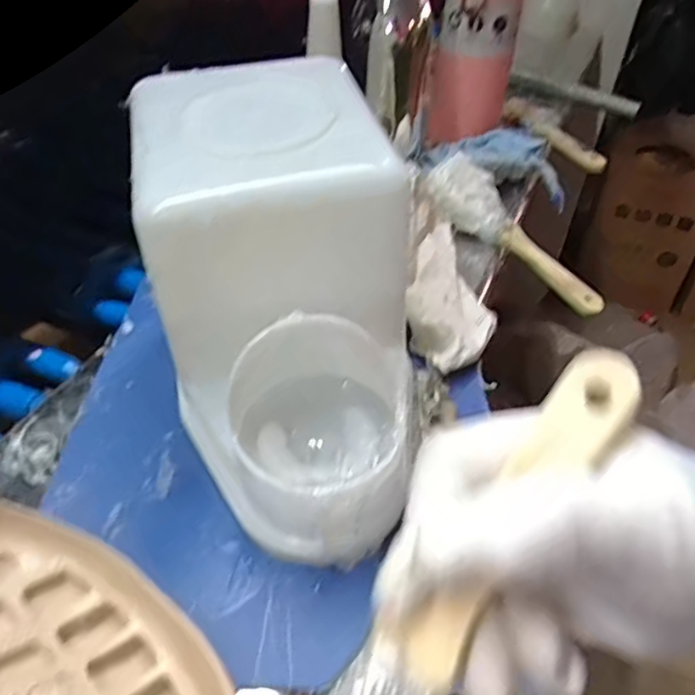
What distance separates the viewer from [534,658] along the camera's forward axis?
0.180 meters

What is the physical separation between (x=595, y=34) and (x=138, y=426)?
104.4 cm

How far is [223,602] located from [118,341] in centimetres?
21.5

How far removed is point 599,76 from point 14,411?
108.7 cm

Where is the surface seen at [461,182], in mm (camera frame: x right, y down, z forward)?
(102, -147, 568)

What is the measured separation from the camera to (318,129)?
32.8cm

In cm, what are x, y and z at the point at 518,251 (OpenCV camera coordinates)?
(15.1, -8.5, 56.3)

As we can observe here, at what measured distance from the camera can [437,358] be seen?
0.426 metres

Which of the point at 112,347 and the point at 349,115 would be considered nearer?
the point at 349,115

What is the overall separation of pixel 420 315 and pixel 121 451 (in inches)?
8.23

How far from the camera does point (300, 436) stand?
13.64 inches

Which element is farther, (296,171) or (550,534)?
(296,171)

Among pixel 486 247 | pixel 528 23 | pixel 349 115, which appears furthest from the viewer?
pixel 528 23

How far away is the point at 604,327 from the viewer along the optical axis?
1.390 meters

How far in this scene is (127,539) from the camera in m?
0.338

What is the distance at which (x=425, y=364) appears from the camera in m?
0.434

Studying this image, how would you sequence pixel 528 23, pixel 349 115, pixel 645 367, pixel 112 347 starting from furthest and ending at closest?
pixel 645 367 > pixel 528 23 > pixel 112 347 > pixel 349 115

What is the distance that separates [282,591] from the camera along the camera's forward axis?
324 millimetres

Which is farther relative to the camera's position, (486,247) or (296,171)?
(486,247)

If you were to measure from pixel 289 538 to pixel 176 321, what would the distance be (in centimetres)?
12.4

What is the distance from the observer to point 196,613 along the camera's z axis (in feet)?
1.024

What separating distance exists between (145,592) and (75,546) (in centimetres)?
4.1

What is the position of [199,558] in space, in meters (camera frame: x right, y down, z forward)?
(-0.078, 0.111, 0.337)
